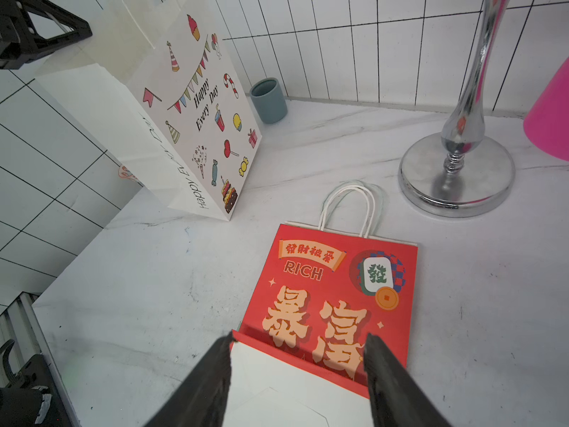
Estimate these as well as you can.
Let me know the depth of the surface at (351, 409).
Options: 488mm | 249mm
249mm
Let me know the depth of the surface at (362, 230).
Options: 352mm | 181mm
352mm
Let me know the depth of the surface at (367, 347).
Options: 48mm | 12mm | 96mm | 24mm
96mm
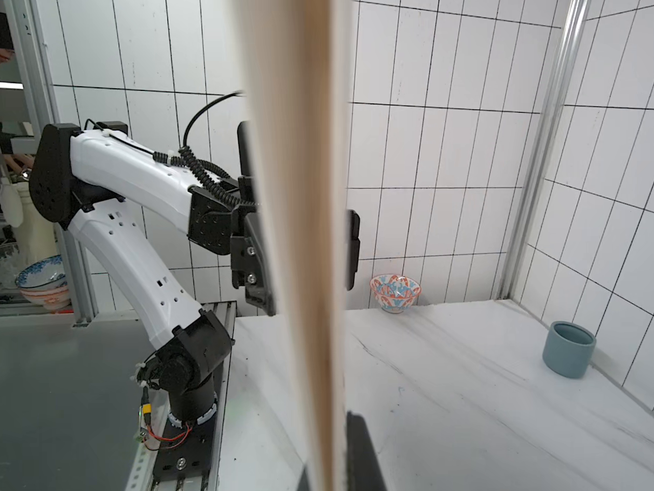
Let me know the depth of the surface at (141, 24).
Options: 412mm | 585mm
585mm
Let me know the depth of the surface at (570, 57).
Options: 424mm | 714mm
714mm
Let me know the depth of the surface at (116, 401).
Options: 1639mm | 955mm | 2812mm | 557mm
557mm
